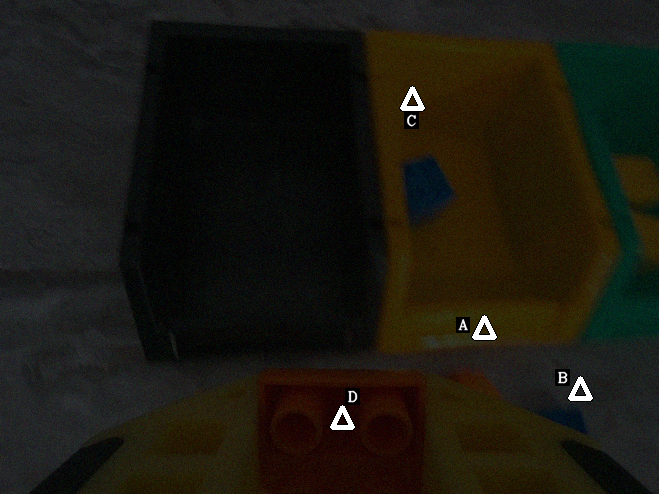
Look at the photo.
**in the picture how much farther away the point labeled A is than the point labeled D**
How much farther the point labeled A is than the point labeled D from the camera: 148 millimetres.

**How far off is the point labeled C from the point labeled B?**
Measured point to point, the point labeled B and the point labeled C are 222 millimetres apart.

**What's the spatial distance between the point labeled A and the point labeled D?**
Measured in 3D, the distance from the point labeled A to the point labeled D is 170 millimetres.

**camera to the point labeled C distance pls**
Relative to the camera, the point labeled C sits at a depth of 277 millimetres.

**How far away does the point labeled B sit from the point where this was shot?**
In this image, the depth of the point labeled B is roughly 259 millimetres.

